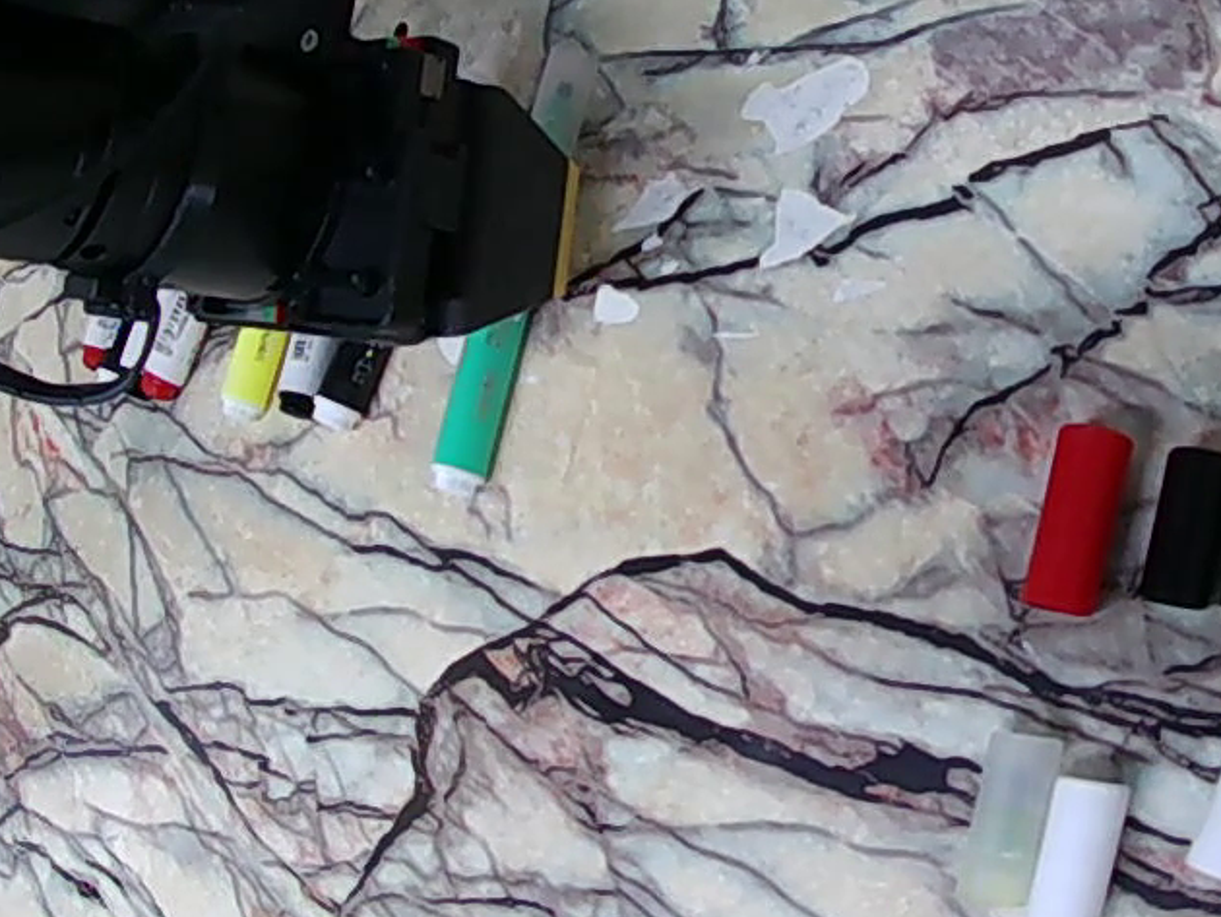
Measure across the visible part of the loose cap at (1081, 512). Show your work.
Real size ≈ 3.9 cm
Edge pixels: (1058, 613), (1103, 424)
Size in pixels = √((1103 − 1058)² + (613 − 424)²) = 194 px
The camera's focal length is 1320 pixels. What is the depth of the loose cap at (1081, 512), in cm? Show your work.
Distance from the camera = focal length × real size / size in pixels = 1320 × 3.9 / 194 = 26.5 cm
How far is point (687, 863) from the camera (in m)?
0.279
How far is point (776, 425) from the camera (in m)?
0.312
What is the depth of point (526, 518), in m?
0.336
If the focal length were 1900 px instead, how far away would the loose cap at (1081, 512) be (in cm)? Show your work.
Distance from the camera = focal length × real size / size in pixels = 1900 × 3.9 / 194 = 38.2 cm
